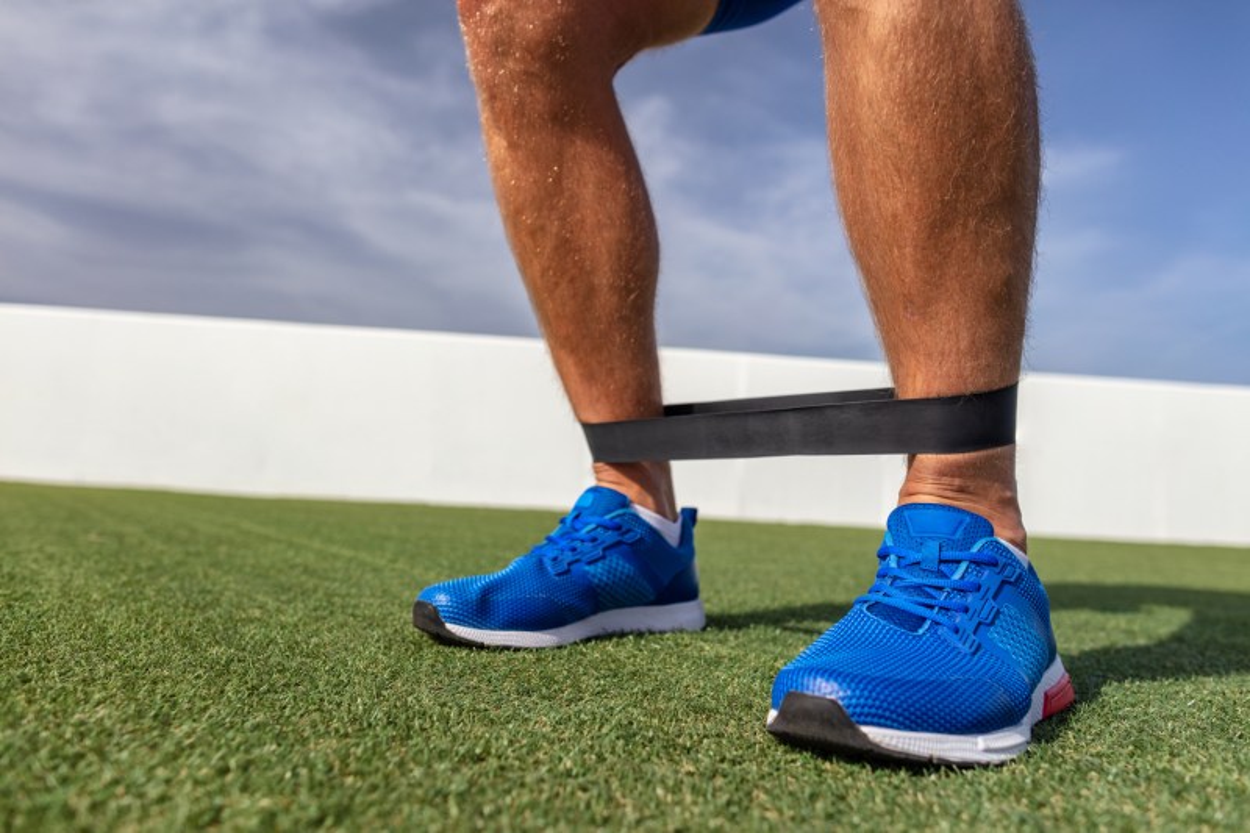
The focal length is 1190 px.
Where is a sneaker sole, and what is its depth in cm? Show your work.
Pixel: (914, 744)
Edge pixels: (774, 735), (1074, 700)
Apparent size = √((1074 - 774)² + (735 - 700)²) = 302 px
Physical size ≈ 16.7 cm
Depth = focal length · physical size / apparent size = 1190 · 16.7 / 302 = 65.8 cm
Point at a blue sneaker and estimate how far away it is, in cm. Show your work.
Pixel: (930, 654)
Edge pixels: (799, 744), (1036, 579)
Apparent size = √((1036 - 799)² + (744 - 579)²) = 289 px
Physical size ≈ 17.6 cm
Depth = focal length · physical size / apparent size = 1190 · 17.6 / 289 = 72.5 cm
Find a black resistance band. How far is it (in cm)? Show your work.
Pixel: (813, 425)
Edge pixels: (588, 438), (1013, 416)
Apparent size = √((1013 - 588)² + (438 - 416)²) = 426 px
Physical size ≈ 29.9 cm
Depth = focal length · physical size / apparent size = 1190 · 29.9 / 426 = 83.5 cm
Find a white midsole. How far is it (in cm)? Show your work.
Pixel: (969, 743)
Edge pixels: (769, 721), (1041, 718)
Apparent size = √((1041 - 769)² + (721 - 718)²) = 272 px
Physical size ≈ 15.2 cm
Depth = focal length · physical size / apparent size = 1190 · 15.2 / 272 = 66.5 cm
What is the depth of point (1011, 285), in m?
0.784
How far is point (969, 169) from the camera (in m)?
0.768
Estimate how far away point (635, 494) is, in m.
1.030
